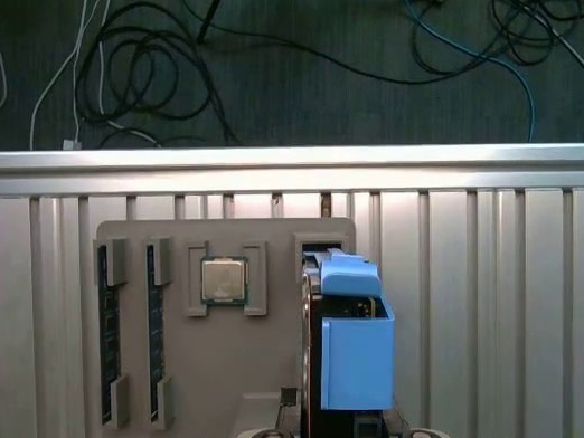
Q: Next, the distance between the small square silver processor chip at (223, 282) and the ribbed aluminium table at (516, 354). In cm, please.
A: Around 24.8 cm.
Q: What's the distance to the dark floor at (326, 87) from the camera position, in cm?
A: Maybe 121.7 cm.
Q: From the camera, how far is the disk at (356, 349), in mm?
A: Close to 111 mm.
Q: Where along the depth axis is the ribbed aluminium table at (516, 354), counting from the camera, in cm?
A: Approximately 35.3 cm.
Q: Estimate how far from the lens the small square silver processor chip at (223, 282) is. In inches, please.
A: The depth is 13.5 in.
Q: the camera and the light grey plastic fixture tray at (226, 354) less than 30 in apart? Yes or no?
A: Yes
